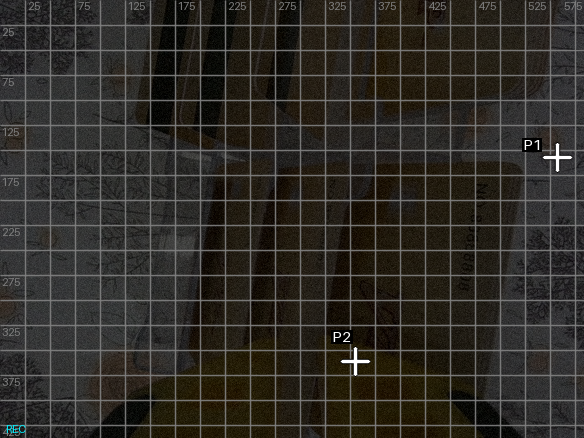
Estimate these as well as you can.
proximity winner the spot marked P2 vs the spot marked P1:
the spot marked P2
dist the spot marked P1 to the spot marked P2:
182 millimeters
